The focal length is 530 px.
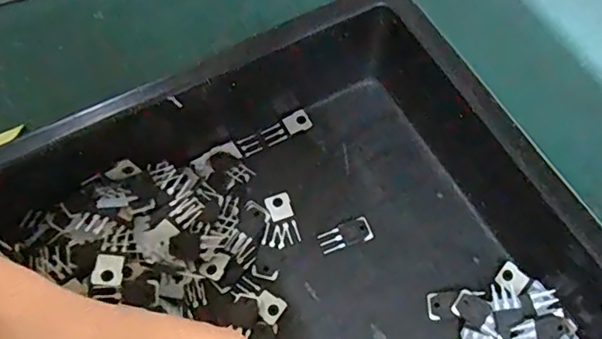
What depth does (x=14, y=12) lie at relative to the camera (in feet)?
1.481

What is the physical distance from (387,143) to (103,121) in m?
0.180

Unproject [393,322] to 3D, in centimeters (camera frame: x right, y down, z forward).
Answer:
(5.6, 9.2, 31.5)

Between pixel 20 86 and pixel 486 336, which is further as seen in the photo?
pixel 20 86

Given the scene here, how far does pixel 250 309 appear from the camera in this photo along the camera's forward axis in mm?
314

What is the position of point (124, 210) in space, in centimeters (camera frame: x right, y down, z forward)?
(-10.1, 2.4, 31.3)

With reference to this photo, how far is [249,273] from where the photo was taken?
12.81 inches

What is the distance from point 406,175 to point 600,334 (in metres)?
0.148

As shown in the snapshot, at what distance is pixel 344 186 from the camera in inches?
13.85

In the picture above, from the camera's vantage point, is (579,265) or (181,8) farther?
(181,8)

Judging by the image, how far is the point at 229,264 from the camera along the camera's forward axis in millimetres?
324

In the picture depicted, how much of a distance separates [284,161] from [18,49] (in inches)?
11.04

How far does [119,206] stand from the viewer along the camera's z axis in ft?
1.021

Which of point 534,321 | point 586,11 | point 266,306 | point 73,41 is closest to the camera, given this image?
point 534,321

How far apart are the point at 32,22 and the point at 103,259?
0.264 metres

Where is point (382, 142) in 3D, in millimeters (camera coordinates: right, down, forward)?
(56, -18, 366)

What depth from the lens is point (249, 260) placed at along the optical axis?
1.075 ft

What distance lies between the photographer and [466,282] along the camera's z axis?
0.320 meters

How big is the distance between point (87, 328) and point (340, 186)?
0.632ft

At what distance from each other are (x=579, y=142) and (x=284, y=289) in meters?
0.241

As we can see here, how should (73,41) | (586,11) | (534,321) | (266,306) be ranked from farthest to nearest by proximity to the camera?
(73,41), (586,11), (266,306), (534,321)

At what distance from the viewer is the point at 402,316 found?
0.316 m

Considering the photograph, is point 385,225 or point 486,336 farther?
point 385,225
